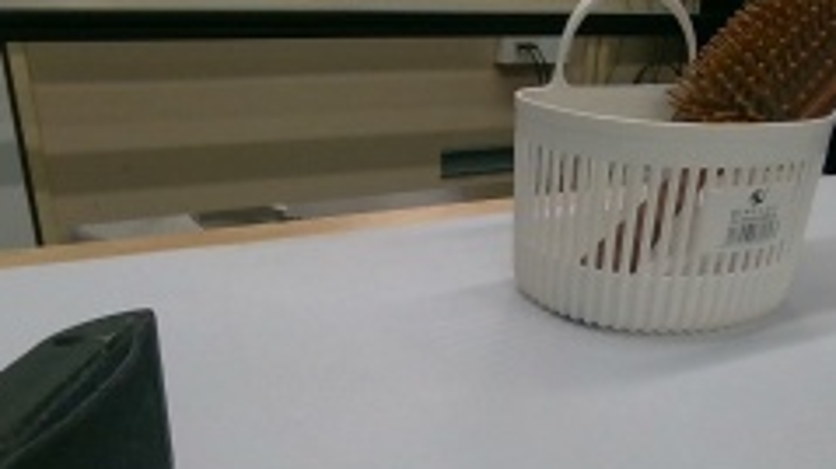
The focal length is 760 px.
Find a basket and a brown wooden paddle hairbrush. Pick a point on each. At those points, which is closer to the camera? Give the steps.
Basket: pixel (662, 204), depth ~ 33.4 cm
Brown wooden paddle hairbrush: pixel (806, 36), depth ~ 38.5 cm
Depths: 33.4 < 38.5
Closer to the camera: basket
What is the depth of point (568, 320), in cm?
38.0
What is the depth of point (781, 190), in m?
0.345
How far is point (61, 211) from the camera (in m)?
1.378
